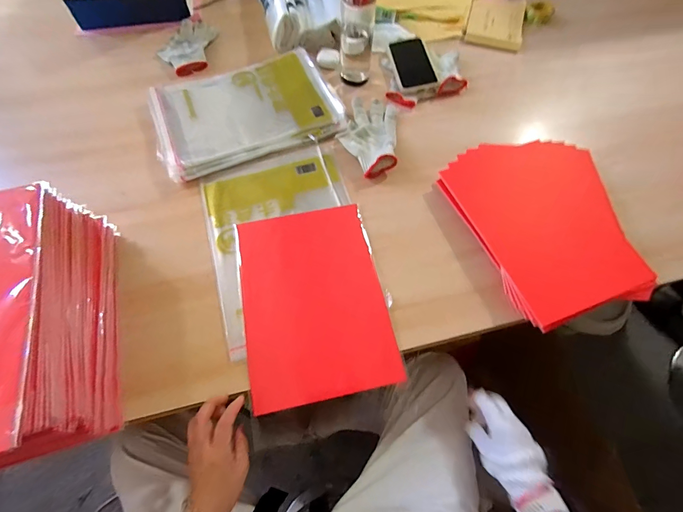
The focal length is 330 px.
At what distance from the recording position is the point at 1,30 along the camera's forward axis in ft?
2.57

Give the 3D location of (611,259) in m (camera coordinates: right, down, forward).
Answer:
(0.421, 0.005, 0.515)

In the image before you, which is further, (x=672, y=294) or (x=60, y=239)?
(x=672, y=294)

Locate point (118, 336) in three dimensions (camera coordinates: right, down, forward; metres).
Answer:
(-0.317, 0.115, 0.468)

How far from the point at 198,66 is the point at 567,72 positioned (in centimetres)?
82.6

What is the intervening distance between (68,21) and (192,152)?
1.781 ft

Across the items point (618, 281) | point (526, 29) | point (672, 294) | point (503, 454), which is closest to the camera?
point (503, 454)

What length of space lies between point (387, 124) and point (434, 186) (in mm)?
172

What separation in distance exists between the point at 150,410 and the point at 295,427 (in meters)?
0.52

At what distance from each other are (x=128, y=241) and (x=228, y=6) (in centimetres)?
69.5

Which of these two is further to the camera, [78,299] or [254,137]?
[254,137]

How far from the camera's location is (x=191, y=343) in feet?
1.56

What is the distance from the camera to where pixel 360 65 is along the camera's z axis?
2.272 ft

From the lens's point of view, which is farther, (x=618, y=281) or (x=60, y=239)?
(x=618, y=281)

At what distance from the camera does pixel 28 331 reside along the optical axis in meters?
0.33

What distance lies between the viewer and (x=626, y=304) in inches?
41.91

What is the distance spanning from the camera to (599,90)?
0.73 metres

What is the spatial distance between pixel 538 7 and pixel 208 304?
40.68 inches

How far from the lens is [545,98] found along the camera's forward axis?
71.6cm

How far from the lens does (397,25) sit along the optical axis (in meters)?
0.78

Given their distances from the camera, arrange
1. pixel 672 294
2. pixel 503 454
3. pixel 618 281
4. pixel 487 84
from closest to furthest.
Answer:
pixel 503 454 < pixel 618 281 < pixel 487 84 < pixel 672 294

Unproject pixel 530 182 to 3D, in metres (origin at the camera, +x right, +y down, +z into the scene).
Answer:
(0.333, -0.130, 0.581)

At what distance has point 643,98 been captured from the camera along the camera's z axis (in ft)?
2.35
